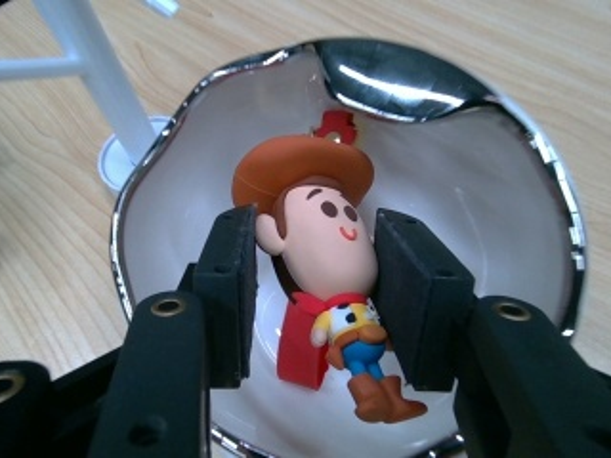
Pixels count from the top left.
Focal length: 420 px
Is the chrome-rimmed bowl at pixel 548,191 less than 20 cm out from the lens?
yes
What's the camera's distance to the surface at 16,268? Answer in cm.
22.3 cm
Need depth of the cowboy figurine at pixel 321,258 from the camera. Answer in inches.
3.5 in
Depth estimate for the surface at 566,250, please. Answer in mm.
98 mm
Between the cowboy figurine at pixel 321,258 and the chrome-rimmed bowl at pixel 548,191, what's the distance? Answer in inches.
2.3 in
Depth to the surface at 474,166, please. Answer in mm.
132 mm
